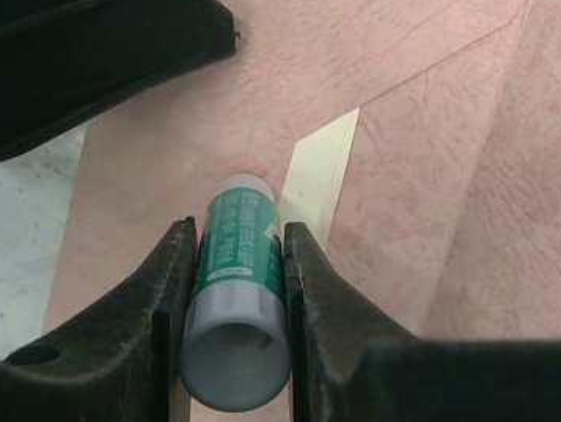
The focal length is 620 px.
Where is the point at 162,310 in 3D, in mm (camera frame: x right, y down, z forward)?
(-18, 15, 94)

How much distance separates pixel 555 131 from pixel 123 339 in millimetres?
135

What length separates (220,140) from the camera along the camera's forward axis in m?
0.175

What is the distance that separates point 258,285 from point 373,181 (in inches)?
2.72

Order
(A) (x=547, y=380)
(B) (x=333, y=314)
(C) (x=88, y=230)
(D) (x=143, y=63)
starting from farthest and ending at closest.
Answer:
(C) (x=88, y=230) → (D) (x=143, y=63) → (B) (x=333, y=314) → (A) (x=547, y=380)

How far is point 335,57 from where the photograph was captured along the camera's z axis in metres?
0.167

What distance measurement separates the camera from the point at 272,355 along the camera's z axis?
0.111 metres

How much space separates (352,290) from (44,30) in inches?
3.22

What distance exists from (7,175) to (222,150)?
6.7cm

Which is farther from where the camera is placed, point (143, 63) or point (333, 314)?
point (143, 63)

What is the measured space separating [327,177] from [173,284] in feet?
0.261

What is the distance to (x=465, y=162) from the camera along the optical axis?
0.564 feet

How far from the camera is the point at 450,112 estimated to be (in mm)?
169

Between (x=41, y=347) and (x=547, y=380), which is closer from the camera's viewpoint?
(x=547, y=380)

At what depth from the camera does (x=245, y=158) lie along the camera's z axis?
0.176 meters

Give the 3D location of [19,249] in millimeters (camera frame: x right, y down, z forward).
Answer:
(-81, 12, 191)

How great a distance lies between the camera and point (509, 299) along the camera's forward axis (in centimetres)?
18.1

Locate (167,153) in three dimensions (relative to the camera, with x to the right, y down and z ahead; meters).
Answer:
(-0.033, -0.017, 0.178)

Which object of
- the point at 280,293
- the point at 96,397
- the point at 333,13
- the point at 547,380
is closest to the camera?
the point at 547,380

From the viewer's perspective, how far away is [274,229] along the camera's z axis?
0.144 meters

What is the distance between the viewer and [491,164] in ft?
0.563

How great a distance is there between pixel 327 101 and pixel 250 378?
8.6 centimetres

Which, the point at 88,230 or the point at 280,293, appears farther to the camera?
the point at 88,230
